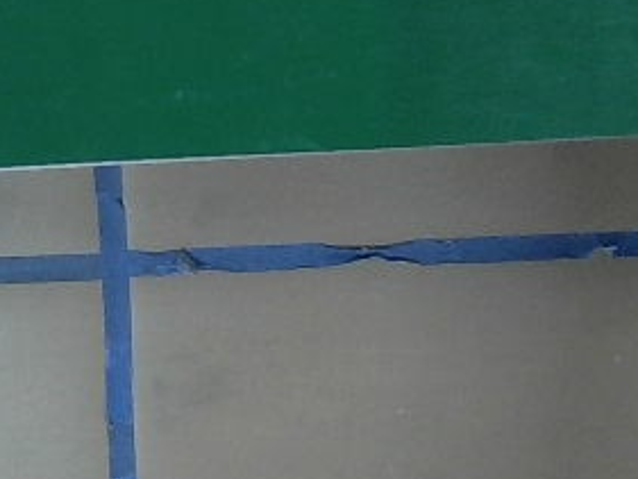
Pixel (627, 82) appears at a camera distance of 0.31 meters.
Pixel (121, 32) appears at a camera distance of 0.29 meters.
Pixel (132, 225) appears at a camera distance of 0.37 meters.
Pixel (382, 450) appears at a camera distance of 0.41 meters.
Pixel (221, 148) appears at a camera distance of 0.30 meters.
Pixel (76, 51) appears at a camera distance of 0.29 meters.
